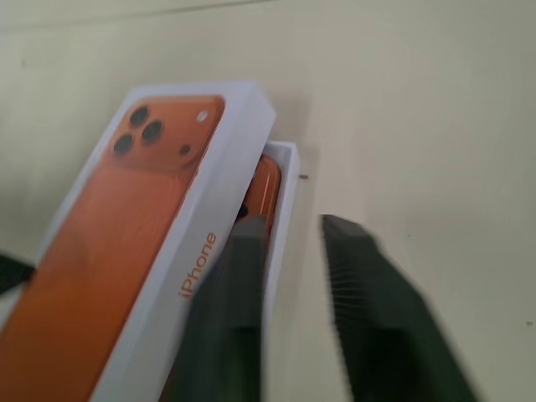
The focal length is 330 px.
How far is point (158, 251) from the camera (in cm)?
11.9
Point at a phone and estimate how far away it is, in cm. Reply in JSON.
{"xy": [260, 201], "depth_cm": 14.4}
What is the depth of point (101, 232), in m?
0.14
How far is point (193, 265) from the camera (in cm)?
12.2
